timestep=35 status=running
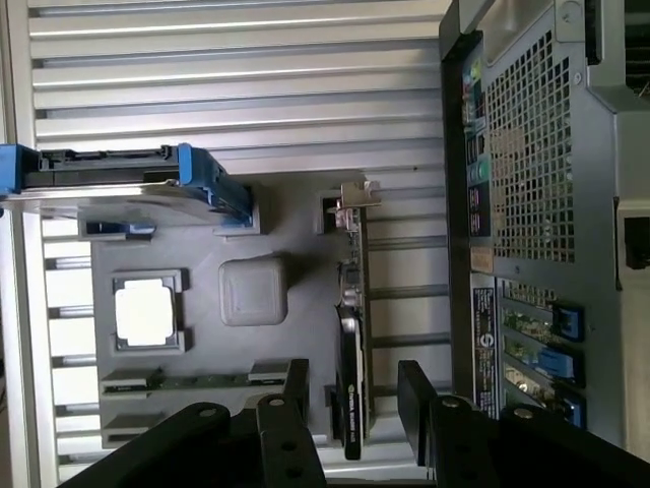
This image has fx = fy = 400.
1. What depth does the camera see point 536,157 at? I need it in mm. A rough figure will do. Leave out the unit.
204
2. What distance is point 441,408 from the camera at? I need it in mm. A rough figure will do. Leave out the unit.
102
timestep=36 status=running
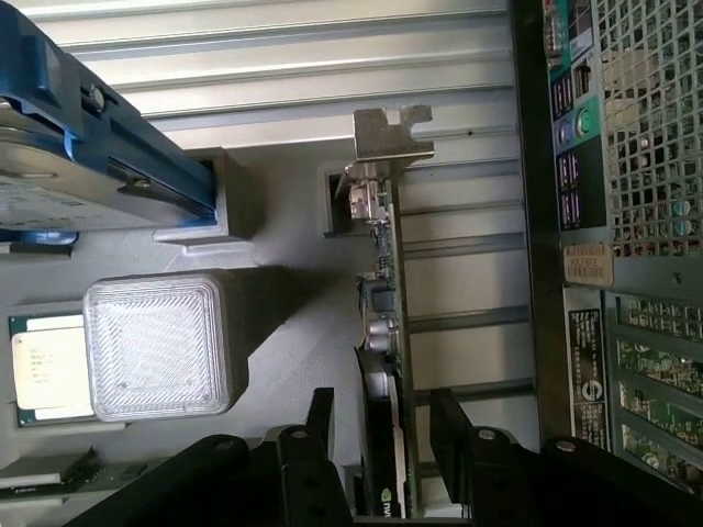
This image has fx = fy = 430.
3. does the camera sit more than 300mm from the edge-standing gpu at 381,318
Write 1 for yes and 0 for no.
0
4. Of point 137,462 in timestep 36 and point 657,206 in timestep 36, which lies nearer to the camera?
point 657,206 in timestep 36
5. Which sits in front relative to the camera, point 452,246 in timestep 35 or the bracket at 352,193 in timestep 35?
bracket at 352,193 in timestep 35
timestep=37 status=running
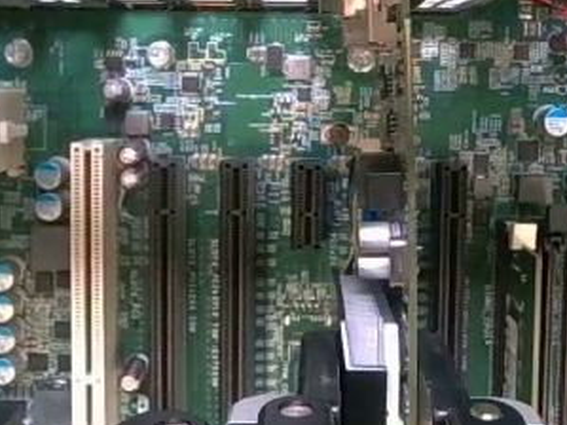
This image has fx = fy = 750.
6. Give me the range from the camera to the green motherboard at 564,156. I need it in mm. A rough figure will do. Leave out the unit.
215
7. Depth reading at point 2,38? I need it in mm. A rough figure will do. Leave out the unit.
218
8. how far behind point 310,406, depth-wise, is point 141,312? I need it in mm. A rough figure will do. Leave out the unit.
116
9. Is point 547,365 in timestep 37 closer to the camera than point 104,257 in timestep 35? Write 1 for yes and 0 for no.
1
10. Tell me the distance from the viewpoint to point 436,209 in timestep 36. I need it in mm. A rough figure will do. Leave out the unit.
228
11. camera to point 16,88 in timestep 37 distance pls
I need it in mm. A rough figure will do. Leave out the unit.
220
